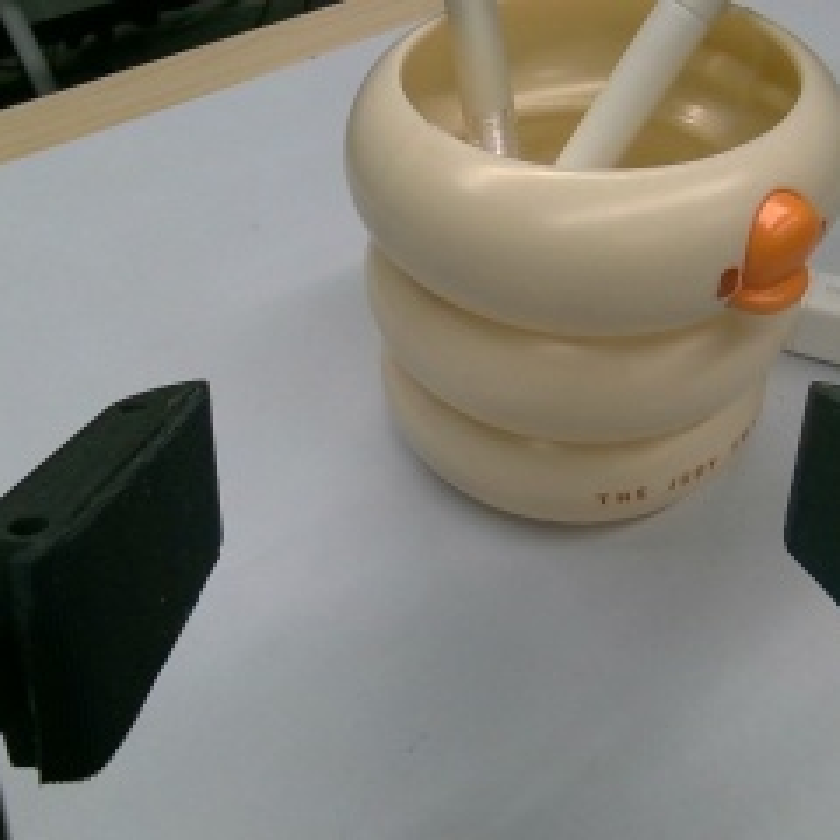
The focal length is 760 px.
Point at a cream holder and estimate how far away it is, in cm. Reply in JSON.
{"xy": [586, 292], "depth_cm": 13.0}
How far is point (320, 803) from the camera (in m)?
0.155
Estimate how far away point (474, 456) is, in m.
0.179
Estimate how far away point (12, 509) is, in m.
0.072
